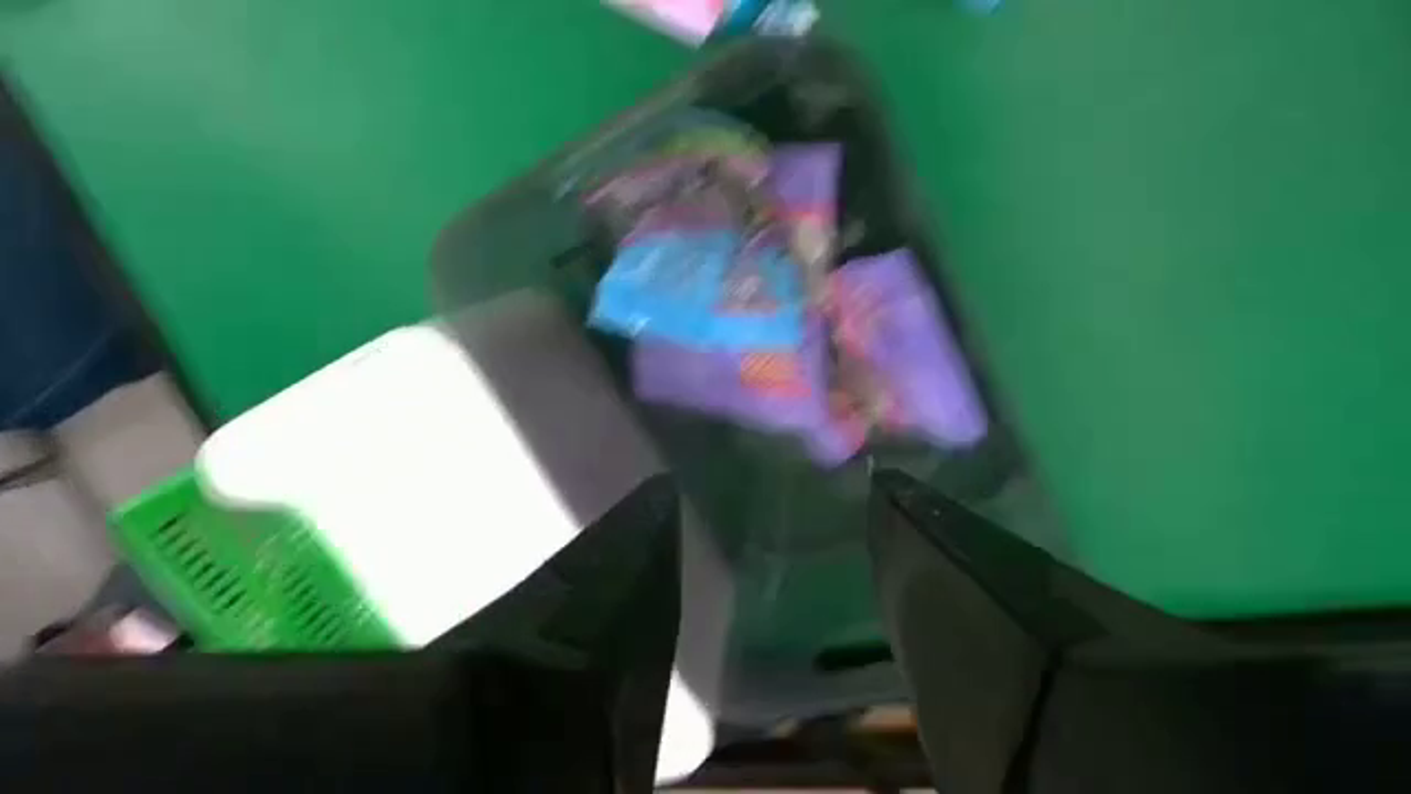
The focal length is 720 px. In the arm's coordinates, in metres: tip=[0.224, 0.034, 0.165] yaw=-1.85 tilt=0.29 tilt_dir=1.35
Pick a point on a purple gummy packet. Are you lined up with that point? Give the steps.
Purple gummy packet: at (889, 320)
Going straight down, the gripper lands at: (859, 300)
Error right in the picture ≈ 0.011 m
Error up in the picture ≈ -0.006 m
Picture right, in the arm's axes = (cos(yaw), sin(yaw)) = (cos(-1.85), sin(-1.85)) = (-0.276, -0.961)
Picture up, in the arm's axes = (-sin(yaw), cos(yaw)) = (0.961, -0.276)
Move = error right · picture right + error up · picture up = 0.011 · (-0.276, -0.961) + (-0.006) · (0.961, -0.276) = (-0.009, -0.009) m
Target = tip + move = (0.224, 0.034) + (-0.009, -0.009) = (0.215, 0.025) m
Length of the move = √((-0.009)² + (-0.009)²) = 0.013 m
Lined up (within 0.02 m)? 0.013 < 0.02, so yes
